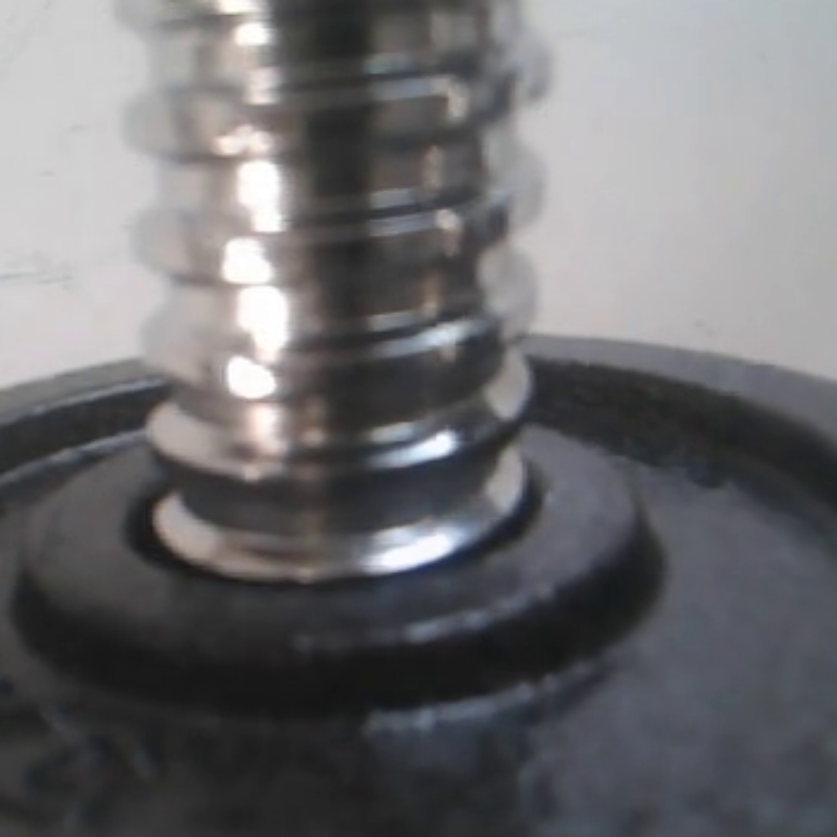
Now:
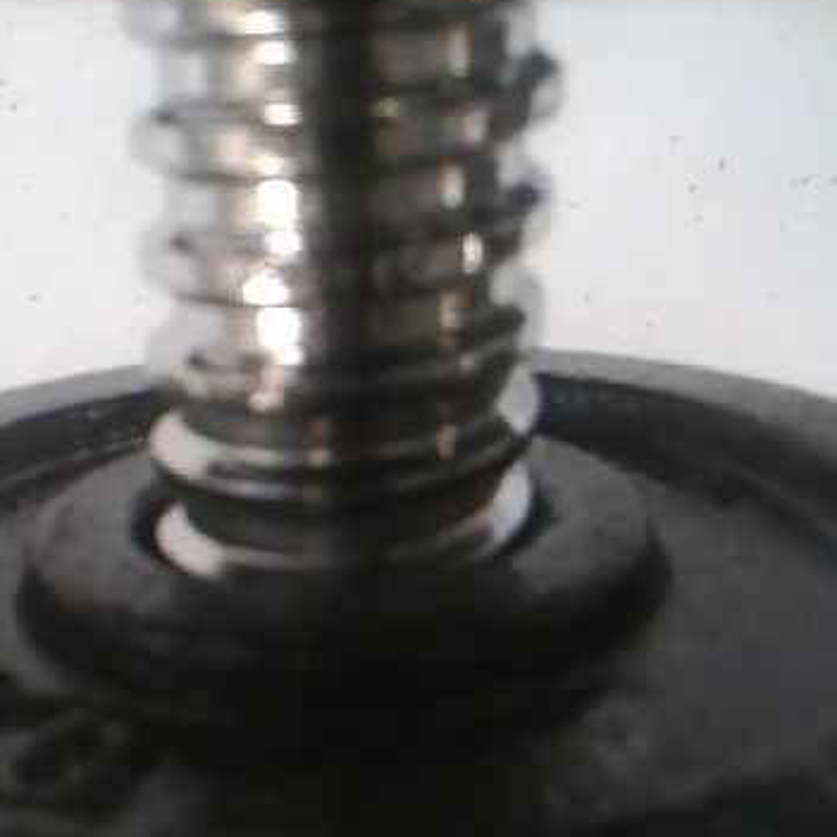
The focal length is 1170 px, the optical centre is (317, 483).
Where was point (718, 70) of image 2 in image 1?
out of view
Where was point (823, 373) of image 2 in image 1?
out of view
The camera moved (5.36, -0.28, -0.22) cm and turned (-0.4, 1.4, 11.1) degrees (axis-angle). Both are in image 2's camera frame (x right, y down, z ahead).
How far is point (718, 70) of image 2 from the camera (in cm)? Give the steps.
Match in image 1: out of view, so can't triangulate
Depth ≈ 19.2 cm
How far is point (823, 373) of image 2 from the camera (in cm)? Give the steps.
Match in image 1: out of view, so can't triangulate
Depth ≈ 19.5 cm
